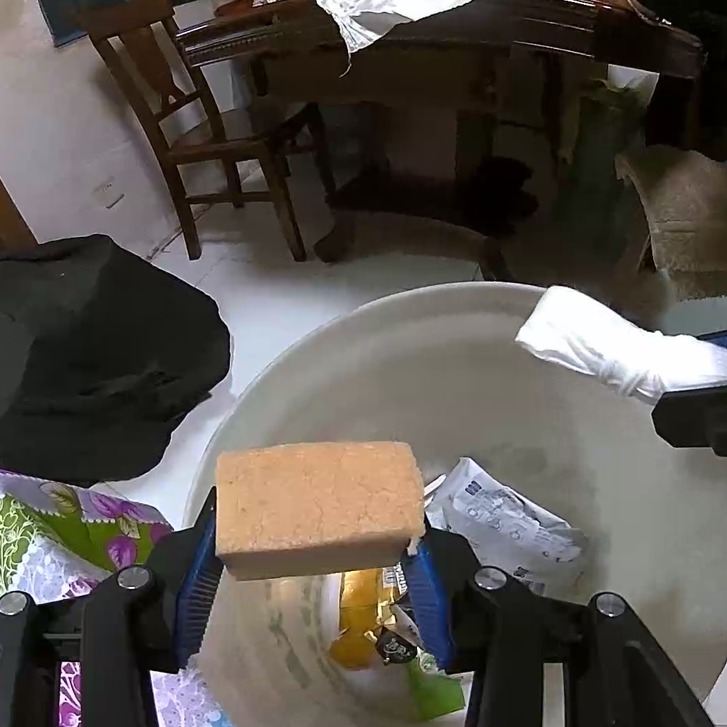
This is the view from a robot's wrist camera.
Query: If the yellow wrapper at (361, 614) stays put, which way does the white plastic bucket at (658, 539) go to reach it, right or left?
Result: left
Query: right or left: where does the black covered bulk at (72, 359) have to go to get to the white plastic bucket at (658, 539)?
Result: right
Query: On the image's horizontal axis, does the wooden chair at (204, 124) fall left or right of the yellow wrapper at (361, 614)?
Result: left
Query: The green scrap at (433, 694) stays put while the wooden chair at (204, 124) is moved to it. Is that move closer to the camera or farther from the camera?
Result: closer
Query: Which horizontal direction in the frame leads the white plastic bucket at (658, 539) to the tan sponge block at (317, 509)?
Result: left
